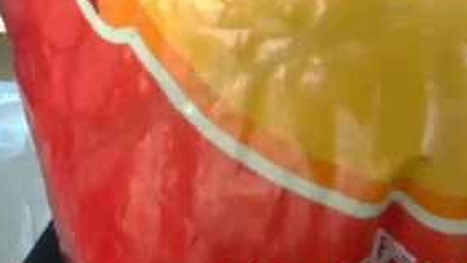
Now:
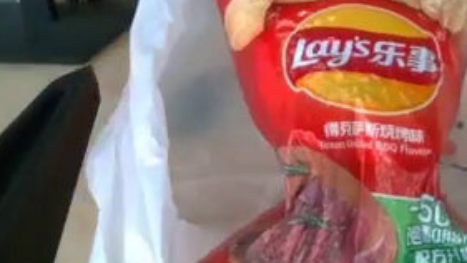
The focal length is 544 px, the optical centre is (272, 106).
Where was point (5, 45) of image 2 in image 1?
out of view
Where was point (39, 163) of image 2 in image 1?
on the gripper
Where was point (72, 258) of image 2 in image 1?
out of view
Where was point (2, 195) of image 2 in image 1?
on the gripper
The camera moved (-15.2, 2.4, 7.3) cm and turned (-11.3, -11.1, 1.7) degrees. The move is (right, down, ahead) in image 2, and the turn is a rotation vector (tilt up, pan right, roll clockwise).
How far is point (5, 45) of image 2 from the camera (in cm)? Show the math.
Same point in image 1: out of view, so can't triangulate
Depth by eye ≈ 59.8 cm
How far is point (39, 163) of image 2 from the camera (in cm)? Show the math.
Same point in image 1: it moves with the camera, so can't triangulate
Depth by eye ≈ 8.7 cm
